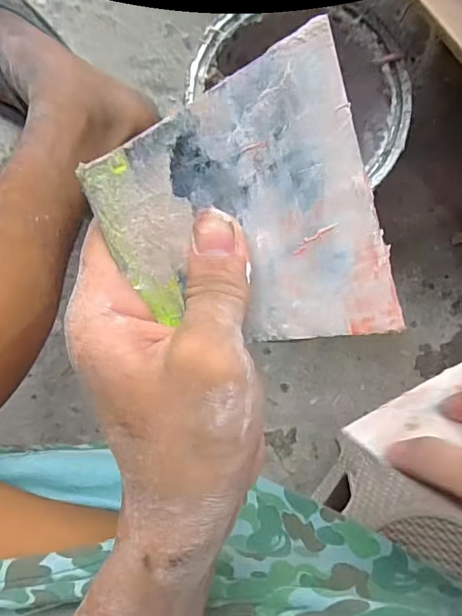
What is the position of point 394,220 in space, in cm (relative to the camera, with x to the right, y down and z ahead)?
(18.8, -10.0, 56.5)

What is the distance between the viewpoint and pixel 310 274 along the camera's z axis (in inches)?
7.72

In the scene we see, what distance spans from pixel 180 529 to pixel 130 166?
131 mm

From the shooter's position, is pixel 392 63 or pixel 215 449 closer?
pixel 215 449

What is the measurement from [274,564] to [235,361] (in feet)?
0.673

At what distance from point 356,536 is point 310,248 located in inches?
9.81

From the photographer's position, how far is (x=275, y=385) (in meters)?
0.584

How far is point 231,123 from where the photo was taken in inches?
7.04

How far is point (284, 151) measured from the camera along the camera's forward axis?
0.183m

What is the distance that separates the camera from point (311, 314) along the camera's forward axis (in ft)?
0.661

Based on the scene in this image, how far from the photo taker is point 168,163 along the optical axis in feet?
0.594

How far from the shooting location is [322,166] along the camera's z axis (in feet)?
0.603

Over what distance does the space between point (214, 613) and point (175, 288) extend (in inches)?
7.52

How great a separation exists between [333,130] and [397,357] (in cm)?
44.9

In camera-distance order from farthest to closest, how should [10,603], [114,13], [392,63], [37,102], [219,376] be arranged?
[114,13], [37,102], [392,63], [10,603], [219,376]

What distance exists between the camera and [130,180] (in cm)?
18.0

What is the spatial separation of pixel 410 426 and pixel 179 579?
0.135 m

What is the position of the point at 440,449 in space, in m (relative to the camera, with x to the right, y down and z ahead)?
(0.089, 0.060, 0.208)

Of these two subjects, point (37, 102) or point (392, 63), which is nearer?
point (392, 63)

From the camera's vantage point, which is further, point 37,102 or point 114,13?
point 114,13

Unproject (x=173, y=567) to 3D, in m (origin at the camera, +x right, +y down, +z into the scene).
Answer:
(-0.021, 0.094, 0.178)

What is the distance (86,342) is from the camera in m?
0.174

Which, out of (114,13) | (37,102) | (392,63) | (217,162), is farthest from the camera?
(114,13)
